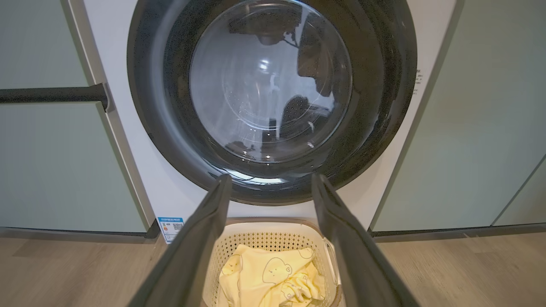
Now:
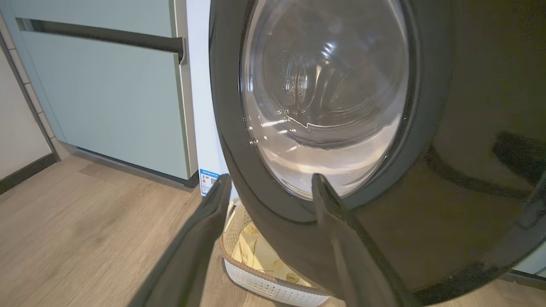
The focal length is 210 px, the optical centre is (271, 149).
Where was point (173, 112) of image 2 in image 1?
[110, 165]
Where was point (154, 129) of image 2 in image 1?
[93, 188]
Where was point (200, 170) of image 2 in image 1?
[159, 218]
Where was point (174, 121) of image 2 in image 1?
[114, 174]
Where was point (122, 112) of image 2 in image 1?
[49, 178]
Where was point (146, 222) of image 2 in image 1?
[109, 294]
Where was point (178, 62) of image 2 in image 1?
[103, 111]
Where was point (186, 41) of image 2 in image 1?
[107, 87]
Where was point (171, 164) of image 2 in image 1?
[123, 220]
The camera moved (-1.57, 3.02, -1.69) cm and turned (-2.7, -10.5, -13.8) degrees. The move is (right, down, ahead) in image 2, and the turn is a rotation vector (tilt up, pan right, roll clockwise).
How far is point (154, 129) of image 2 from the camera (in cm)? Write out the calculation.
Match in image 1: (93, 188)
Lens distortion: too large to triangulate
Depth by eye ≈ 58.7 cm
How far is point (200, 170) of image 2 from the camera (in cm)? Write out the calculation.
Match in image 1: (159, 218)
Lens distortion: small
Without the rotation = (159, 218) rotated by (2.7, 10.5, 13.8) degrees = (195, 181)
Disparity in y = 181 − 170 = 11 px
Pixels from centre = 181 − 149 = 32 px
Depth = (focal length × move down − pixels from centre × move ahead) / disparity = (210 × 3.02 − 32 × (-1.69)) / 11 = (634.2 − (-54.08)) / 11 = 688.28 / 11 = 62.6 cm
